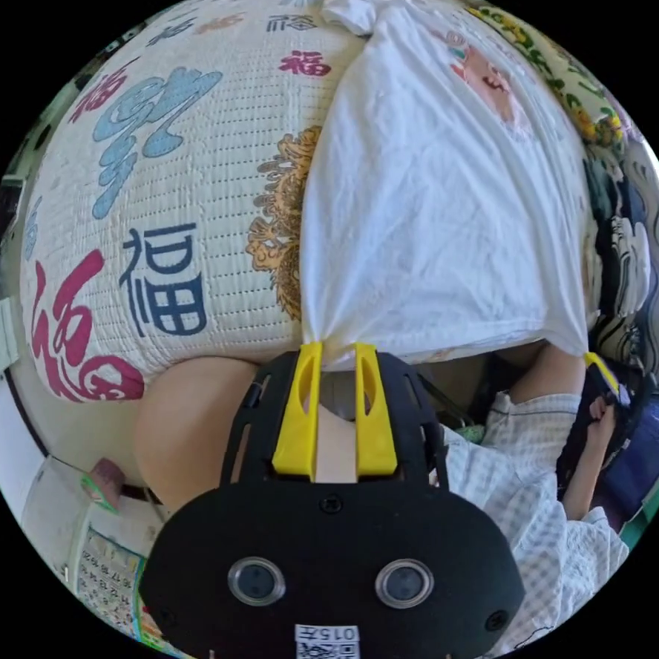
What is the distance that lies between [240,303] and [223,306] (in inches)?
0.78

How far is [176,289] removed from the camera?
0.611 ft

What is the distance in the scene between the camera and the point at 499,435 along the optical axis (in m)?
0.40

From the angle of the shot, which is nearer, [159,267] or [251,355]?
[159,267]

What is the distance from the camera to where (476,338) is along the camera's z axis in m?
0.29

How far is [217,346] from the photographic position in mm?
222

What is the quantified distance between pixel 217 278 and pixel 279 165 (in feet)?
0.45

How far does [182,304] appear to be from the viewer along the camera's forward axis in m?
0.19

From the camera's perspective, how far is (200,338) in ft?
0.69

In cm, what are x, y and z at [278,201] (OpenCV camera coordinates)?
(-5.3, -13.2, 19.0)

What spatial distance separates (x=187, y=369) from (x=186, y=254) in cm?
12.7

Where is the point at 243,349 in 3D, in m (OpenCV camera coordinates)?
(-0.101, 0.023, 0.234)

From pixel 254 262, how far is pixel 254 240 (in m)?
0.02

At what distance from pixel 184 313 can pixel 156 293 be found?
0.04 m

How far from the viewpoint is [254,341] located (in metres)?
0.23

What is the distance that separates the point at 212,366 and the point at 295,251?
0.16 metres

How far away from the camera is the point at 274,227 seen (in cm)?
19.6

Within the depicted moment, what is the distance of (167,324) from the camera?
0.638ft

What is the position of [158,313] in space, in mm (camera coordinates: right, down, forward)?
(-191, -20, 187)

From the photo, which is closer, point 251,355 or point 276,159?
point 276,159
